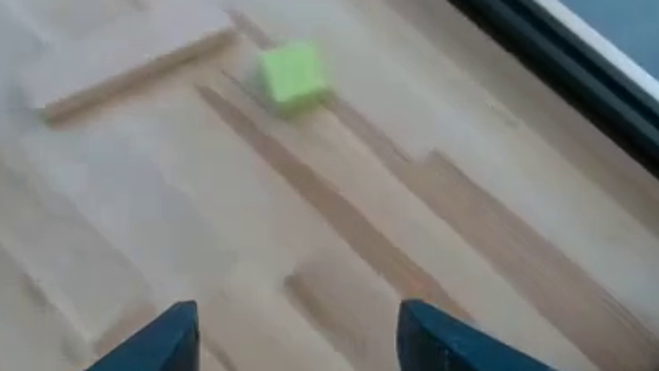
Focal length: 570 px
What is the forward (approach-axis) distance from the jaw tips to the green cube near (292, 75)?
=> approximately 21.6 centimetres
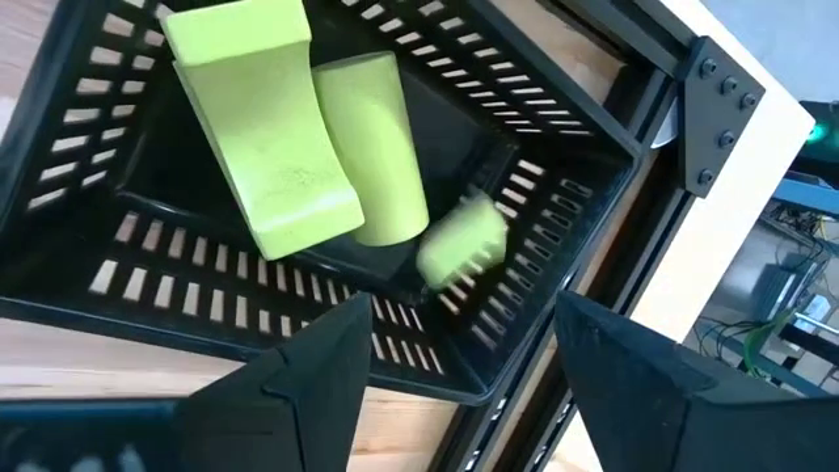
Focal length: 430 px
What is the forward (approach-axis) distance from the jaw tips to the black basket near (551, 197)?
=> approximately 7.1 centimetres
